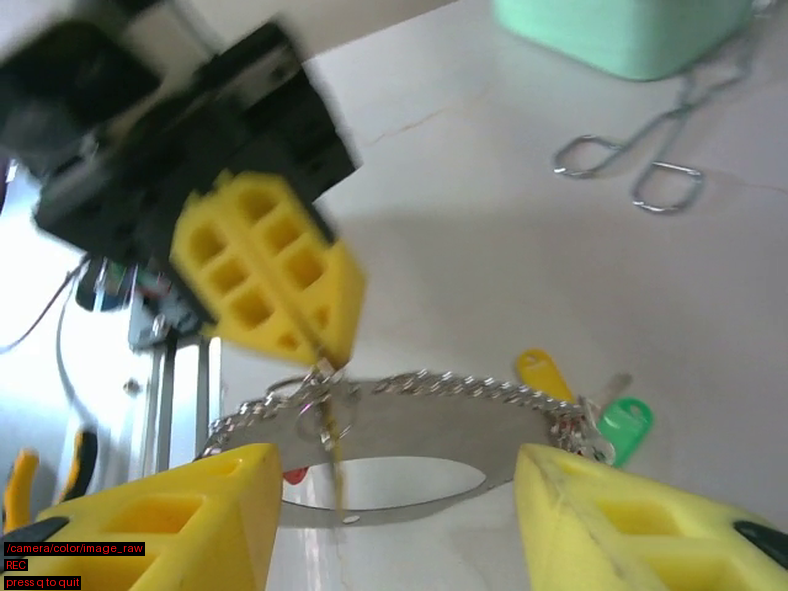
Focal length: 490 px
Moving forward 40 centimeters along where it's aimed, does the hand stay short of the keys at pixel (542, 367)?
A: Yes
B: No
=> B: No
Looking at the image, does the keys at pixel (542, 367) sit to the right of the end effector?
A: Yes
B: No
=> A: Yes
